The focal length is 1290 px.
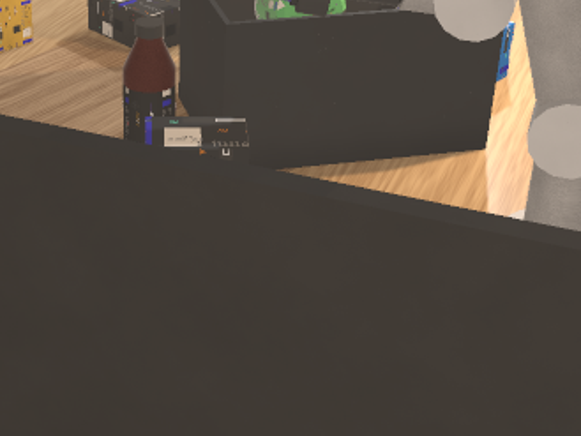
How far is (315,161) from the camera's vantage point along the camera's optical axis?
1396mm

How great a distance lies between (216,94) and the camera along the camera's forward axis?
1.352m

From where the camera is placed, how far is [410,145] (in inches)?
56.00

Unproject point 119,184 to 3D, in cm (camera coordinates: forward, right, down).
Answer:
(78.7, -10.5, -2.1)

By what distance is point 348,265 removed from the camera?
76.1 centimetres

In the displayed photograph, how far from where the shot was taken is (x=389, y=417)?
803mm

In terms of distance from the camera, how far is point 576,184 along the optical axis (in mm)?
1185

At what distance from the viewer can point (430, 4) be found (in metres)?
1.204

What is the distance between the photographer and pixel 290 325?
2.609 ft

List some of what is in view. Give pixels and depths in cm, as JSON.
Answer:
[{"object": "bottle", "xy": [147, 78], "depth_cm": 130.0}, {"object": "box", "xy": [131, 4], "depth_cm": 164.6}]
